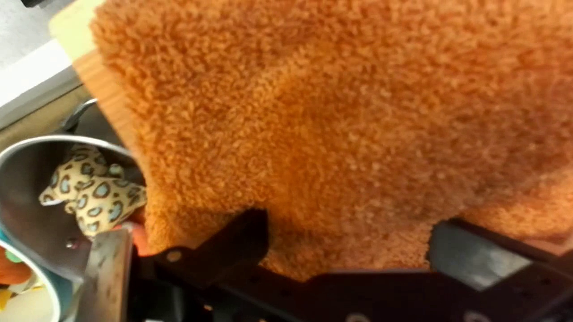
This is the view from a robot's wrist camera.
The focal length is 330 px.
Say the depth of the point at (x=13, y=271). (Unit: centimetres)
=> around 24.2 centimetres
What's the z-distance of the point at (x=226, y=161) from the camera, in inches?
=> around 4.6 inches
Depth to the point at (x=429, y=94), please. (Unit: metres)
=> around 0.097 metres
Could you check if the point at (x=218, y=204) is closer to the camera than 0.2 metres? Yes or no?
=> yes
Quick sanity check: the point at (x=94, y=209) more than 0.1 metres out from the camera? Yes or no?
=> yes
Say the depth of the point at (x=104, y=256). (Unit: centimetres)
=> around 9.5 centimetres
